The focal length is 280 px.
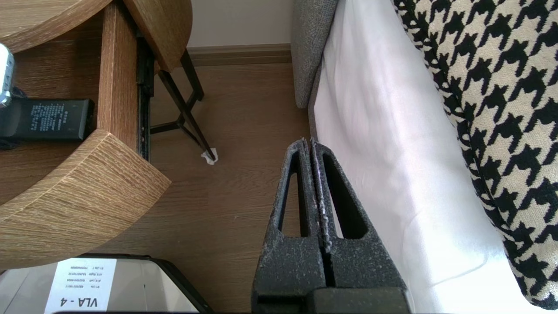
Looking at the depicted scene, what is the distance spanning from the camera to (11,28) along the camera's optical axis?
0.652 ft

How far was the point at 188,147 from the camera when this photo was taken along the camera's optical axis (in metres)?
0.91

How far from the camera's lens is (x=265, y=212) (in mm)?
834

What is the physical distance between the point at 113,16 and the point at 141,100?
70 millimetres

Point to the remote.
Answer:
(43, 118)

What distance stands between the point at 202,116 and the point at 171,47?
26.84 inches

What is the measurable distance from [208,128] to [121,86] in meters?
0.72

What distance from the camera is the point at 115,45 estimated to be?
0.22m

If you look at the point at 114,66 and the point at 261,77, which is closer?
the point at 114,66

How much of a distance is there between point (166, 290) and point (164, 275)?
1.13 inches

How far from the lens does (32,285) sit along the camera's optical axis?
540 mm

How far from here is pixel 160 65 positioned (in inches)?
11.52

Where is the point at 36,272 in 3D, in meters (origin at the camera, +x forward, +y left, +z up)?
(0.545, 0.481, -0.222)

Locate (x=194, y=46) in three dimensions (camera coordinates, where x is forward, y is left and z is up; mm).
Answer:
(1016, 319, 410)

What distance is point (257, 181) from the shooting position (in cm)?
86.3

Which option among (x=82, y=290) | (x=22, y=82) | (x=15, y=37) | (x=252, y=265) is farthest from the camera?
(x=252, y=265)

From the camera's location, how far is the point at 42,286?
1.771ft
